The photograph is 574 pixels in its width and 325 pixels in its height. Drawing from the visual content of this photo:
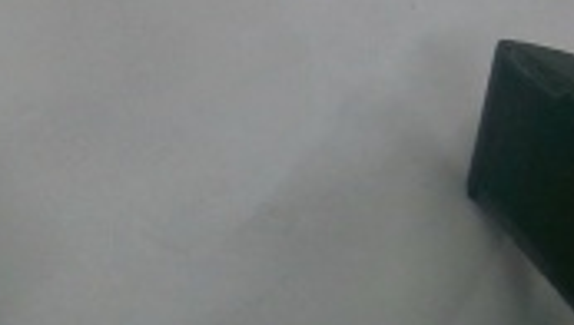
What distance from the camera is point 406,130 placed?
0.373 ft

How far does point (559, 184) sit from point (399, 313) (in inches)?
1.15

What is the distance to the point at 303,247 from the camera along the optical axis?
0.10m

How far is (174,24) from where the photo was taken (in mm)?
111

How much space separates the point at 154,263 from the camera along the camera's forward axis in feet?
0.33

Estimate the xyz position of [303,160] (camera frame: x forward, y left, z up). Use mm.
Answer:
(109, -2, 0)

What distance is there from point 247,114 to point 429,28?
0.03m

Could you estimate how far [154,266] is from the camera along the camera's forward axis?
3.92 inches

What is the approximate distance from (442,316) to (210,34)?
0.05 m

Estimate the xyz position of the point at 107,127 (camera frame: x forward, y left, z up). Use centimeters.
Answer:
(10.4, 2.6, 0.5)

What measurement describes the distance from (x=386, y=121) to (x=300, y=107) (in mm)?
13

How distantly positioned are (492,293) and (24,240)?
6.5cm

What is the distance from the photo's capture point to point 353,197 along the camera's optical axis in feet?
0.36

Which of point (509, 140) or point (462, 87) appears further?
point (462, 87)

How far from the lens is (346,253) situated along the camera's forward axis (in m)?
0.11

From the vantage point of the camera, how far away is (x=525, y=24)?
124 millimetres

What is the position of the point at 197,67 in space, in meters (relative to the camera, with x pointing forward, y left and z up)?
(0.110, 0.014, 0.015)

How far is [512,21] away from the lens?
0.12m

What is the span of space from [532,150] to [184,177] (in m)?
0.04
